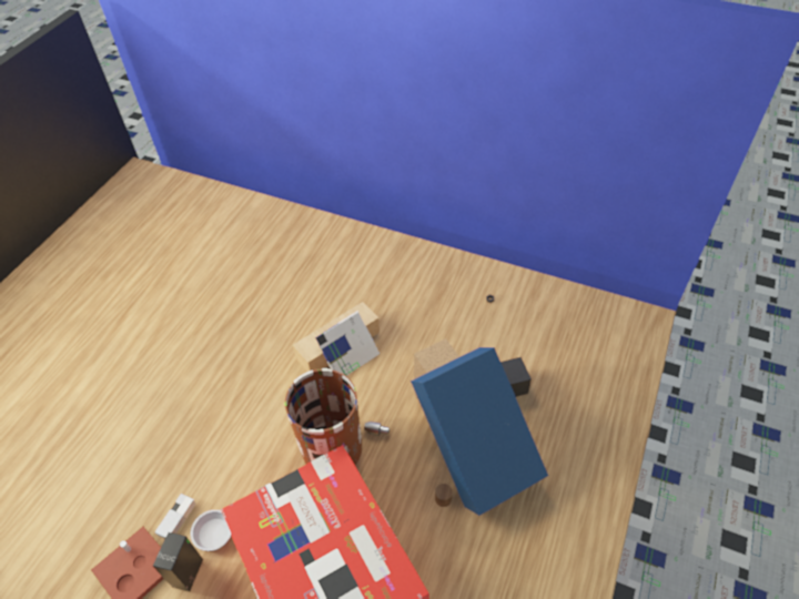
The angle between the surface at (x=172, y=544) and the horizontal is 0 deg.
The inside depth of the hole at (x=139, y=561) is 0.3 centimeters.
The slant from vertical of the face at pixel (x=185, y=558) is 0 deg.
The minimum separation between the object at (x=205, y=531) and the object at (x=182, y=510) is 2.0 centimeters.
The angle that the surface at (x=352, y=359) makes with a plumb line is 39 deg.
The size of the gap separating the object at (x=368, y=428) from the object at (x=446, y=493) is 10.7 centimeters.
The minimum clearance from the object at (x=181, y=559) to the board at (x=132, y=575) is 0.5 centimeters.
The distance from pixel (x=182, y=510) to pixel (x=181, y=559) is 10.1 centimeters.
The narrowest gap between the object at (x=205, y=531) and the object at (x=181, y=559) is 0.7 centimeters.
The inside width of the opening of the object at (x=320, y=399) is 8.7 centimeters.
